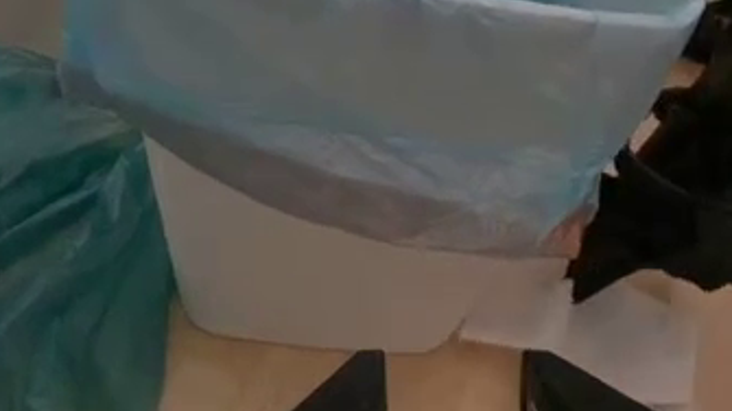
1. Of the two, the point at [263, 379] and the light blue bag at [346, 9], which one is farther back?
The point at [263, 379].
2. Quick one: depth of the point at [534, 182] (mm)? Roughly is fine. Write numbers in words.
Two hundred fifty-three millimetres.
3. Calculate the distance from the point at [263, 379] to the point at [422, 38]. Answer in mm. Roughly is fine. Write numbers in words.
Two hundred eighty millimetres.
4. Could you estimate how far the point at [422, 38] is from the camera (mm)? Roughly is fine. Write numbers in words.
Two hundred eighteen millimetres.
